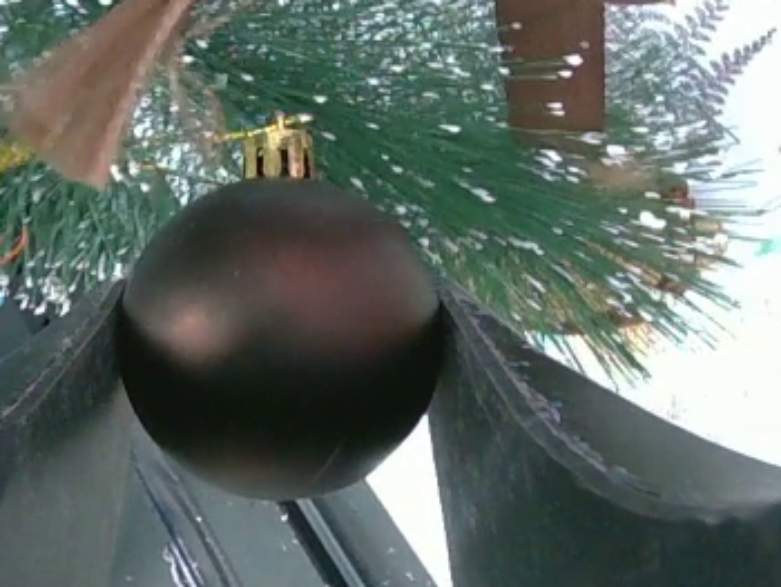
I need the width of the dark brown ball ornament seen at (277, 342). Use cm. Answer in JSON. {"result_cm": 4.6}
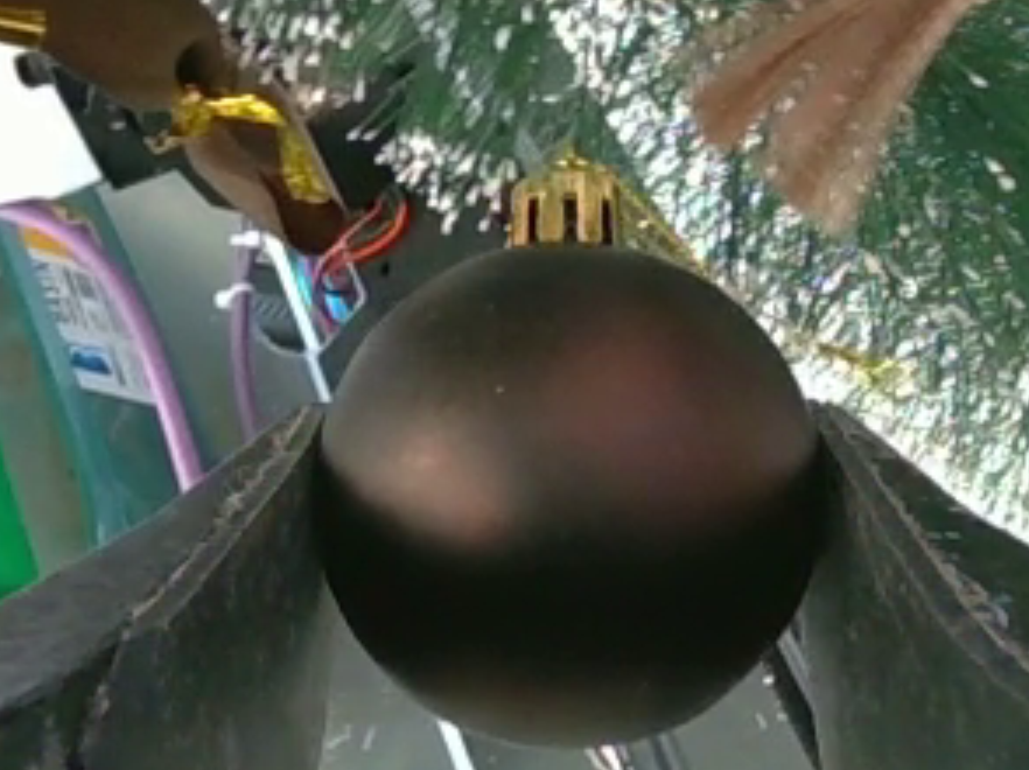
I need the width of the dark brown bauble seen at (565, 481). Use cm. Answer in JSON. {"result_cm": 4.7}
